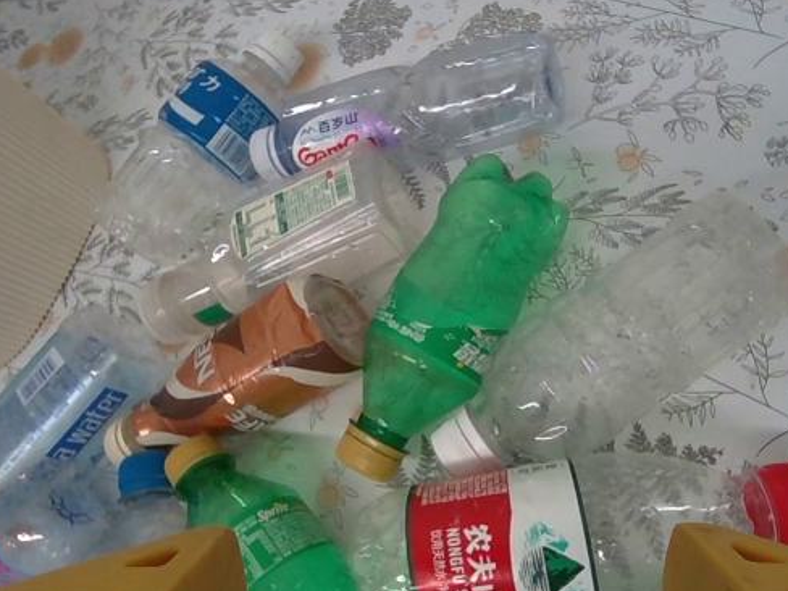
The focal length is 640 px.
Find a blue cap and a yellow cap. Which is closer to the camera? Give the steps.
Blue cap: at (142, 472), depth ≈ 33.1 cm
Yellow cap: at (372, 457), depth ≈ 28.6 cm
Depths: 28.6 < 33.1
Answer: yellow cap
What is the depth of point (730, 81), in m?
0.33
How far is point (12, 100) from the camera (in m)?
0.40
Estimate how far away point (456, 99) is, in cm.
32.9
